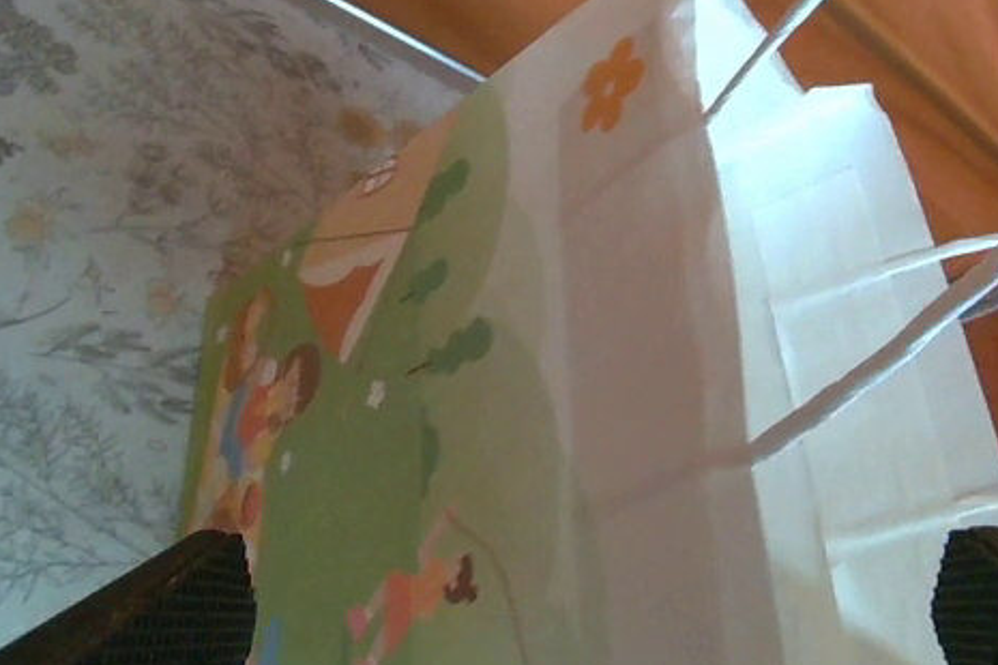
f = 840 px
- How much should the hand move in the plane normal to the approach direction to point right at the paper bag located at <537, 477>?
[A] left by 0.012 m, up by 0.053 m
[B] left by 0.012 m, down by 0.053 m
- B
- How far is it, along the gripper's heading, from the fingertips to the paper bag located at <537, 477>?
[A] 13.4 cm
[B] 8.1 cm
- B
